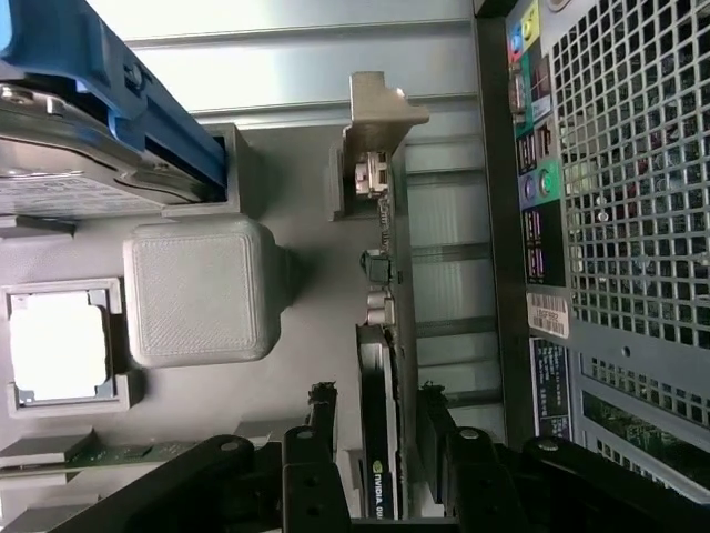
In this image, the depth of the gpu at (388, 278) is roughly 15.4 cm.
In this image, the depth of the rounded grey block at (200, 289) is roughly 8.4 cm.
In this image, the depth of the spot at (40, 83) is roughly 7.7 cm.
In this image, the depth of the spot at (158, 43) is roughly 22.6 cm.
In this image, the depth of the spot at (381, 453) is roughly 15.4 cm.
